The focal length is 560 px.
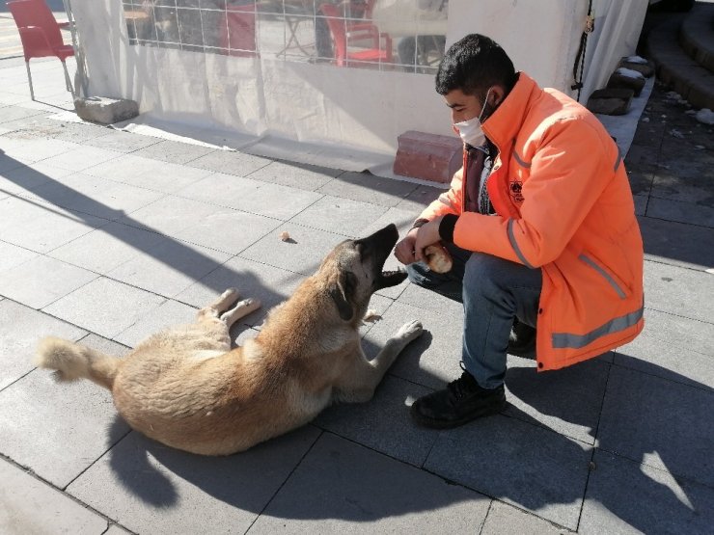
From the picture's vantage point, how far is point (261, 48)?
23.3ft

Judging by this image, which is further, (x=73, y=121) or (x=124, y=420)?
(x=73, y=121)

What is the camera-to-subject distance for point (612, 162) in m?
2.48

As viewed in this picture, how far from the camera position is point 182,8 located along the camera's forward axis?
7504mm

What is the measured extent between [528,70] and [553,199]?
3691mm

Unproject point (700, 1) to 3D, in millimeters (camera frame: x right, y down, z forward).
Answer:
(11122, -8635, 18047)

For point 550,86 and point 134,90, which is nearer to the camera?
point 550,86

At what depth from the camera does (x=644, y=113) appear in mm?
8242

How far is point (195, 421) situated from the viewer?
106 inches

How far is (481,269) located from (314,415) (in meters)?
1.21

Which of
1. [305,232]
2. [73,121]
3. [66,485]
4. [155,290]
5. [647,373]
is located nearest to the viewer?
[66,485]

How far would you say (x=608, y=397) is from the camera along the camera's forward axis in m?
3.16

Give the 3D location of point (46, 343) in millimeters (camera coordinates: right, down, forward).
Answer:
(-1640, 403, 2943)

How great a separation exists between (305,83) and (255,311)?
12.8 feet

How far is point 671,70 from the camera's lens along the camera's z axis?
9.75m

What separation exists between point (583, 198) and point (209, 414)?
1.99 metres

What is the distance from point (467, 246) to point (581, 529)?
53.8 inches

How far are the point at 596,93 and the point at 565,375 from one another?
6.05 meters

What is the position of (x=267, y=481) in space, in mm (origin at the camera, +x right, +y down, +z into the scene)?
(-444, 1067, 2771)

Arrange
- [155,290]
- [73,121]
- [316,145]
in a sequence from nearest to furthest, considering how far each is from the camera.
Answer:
[155,290] → [316,145] → [73,121]

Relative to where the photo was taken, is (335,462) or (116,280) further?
(116,280)

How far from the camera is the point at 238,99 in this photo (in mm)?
7590

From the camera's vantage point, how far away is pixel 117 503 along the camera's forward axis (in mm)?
2678
